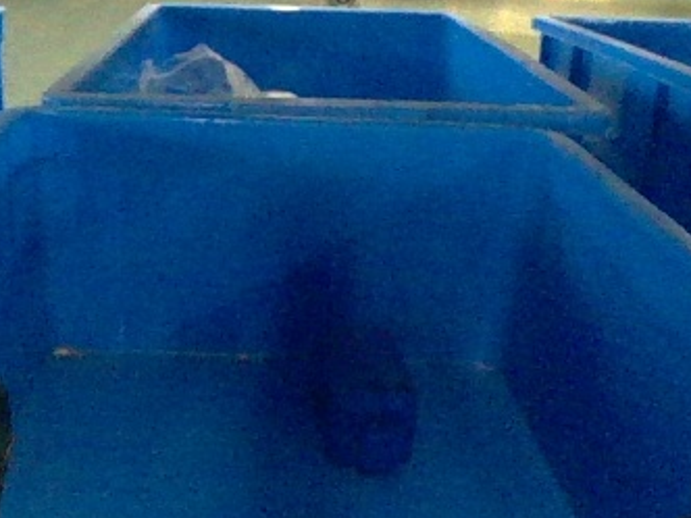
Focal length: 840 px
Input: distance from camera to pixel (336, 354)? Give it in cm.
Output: Roughly 46.9cm from the viewpoint.
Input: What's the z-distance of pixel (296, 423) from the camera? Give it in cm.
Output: It's roughly 47.4cm from the lens.
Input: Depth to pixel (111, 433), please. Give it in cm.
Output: Roughly 45.4cm from the viewpoint.
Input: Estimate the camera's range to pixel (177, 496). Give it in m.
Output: I'd estimate 0.415m.
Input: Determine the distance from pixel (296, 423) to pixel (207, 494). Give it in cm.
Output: Just about 7.4cm.
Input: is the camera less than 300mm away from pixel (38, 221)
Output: No.
